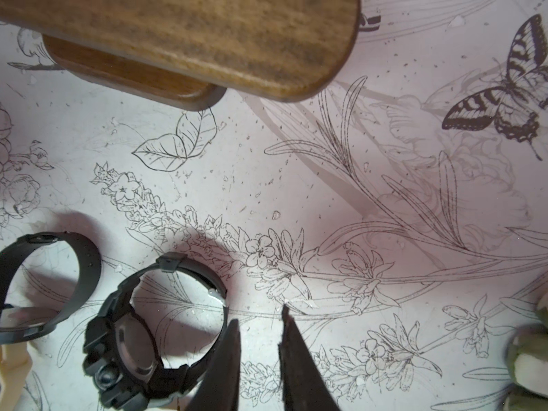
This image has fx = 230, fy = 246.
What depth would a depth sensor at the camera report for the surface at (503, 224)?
It's 16.4 centimeters away.
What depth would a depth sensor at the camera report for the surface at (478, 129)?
Approximately 16.4 centimeters.
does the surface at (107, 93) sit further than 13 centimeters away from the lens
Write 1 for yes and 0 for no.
1
